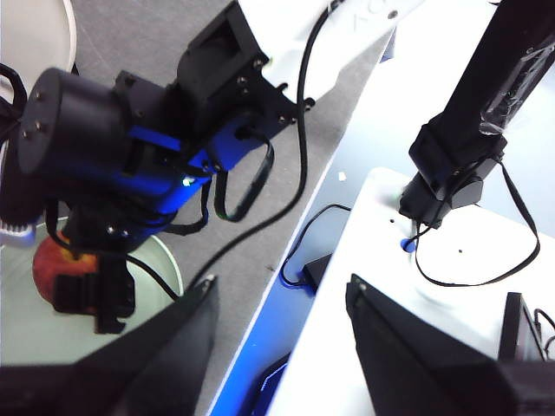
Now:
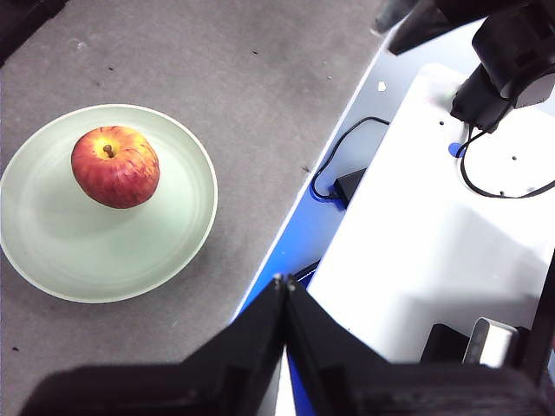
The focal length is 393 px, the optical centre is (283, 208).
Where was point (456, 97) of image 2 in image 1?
[403, 197]
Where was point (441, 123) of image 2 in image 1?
[392, 221]
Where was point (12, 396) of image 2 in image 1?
out of view
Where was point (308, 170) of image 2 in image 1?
[272, 269]
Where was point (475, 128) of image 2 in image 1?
[422, 225]
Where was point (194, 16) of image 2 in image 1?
hidden
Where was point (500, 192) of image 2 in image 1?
[452, 283]
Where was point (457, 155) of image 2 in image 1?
[406, 249]
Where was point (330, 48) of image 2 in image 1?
[289, 156]
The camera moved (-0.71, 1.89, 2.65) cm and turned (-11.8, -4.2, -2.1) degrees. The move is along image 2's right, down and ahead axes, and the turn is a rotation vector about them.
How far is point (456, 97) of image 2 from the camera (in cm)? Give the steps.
Match in image 1: (403, 197)
Lens distortion: small
Corrected for the turn = (403, 197) rotated by (11.8, 4.2, 2.1) degrees = (441, 118)
Shift in y = 118 − 97 = 21 px
Pixels from centre = 118 − 208 = -90 px
Depth = (focal length × move down − pixels from centre × move ahead) ÷ shift = (393 × 1.89 − (-90) × 2.65) ÷ 21 = (742.77 − (-238.5)) ÷ 21 = 981.27 ÷ 21 = 46.7 cm
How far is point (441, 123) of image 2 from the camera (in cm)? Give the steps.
Match in image 1: (392, 221)
Lens distortion: small
Corrected for the turn = (392, 221) rotated by (11.8, 4.2, 2.1) degrees = (426, 143)
Shift in y = 143 − 123 = 20 px
Pixels from centre = 143 − 208 = -65 px
Depth = (focal length × move down − pixels from centre × move ahead) ÷ shift = (393 × 1.89 − (-65) × 2.65) ÷ 20 = (742.77 − (-172.25)) ÷ 20 = 915.02 ÷ 20 = 45.8 cm
